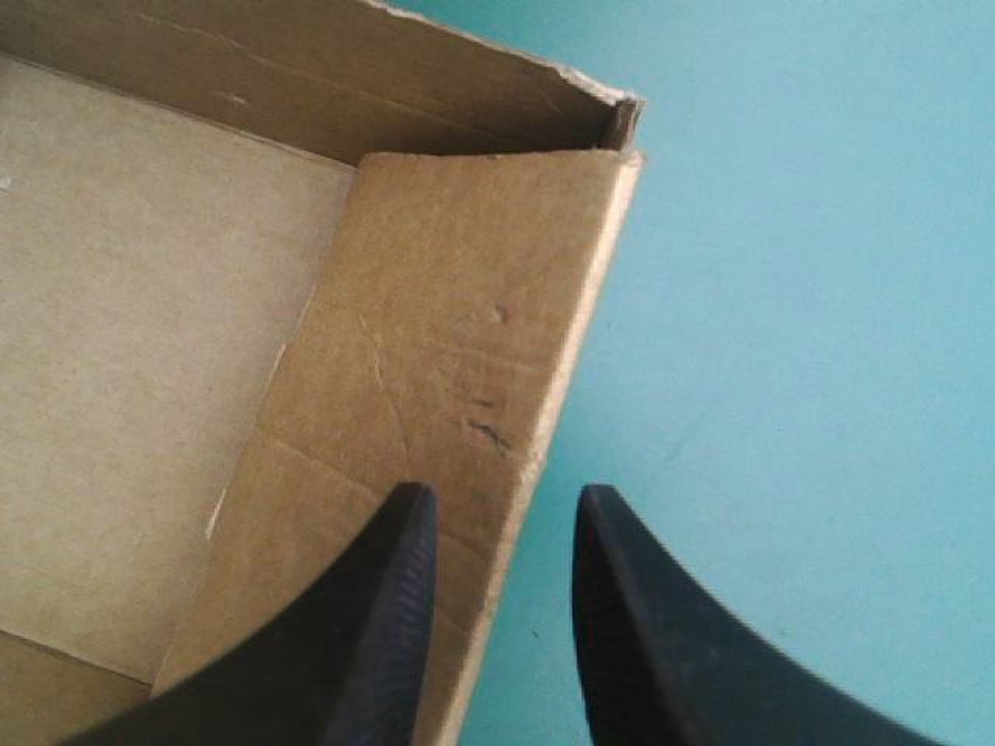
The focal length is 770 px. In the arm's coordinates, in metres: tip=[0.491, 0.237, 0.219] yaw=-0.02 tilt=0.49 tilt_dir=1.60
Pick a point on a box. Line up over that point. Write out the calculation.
Box: pixel (308, 232)
Going straight down, the gripper lands at: (504, 538)
Offset right in the picture ≈ -0.064 m
Offset up in the picture ≈ 0.078 m
Picture right, in the arm's axes = (cos(yaw), sin(yaw)) = (cos(-0.02), sin(-0.02)) = (1.000, -0.020)
Picture up, in the arm's axes = (-sin(yaw), cos(yaw)) = (0.020, 1.000)
Move = offset right * picture right + offset up * picture up = -0.064 * (1.000, -0.020) + 0.078 * (0.020, 1.000) = (-0.062, 0.079) m
Target = tip + move = (0.491, 0.237) + (-0.062, 0.079) = (0.429, 0.316) m
Length of the move = sqrt((-0.062)^2 + 0.079^2) = 0.100 m
Lined up before the move (within 0.02 m)? 0.100 >= 0.02, so no
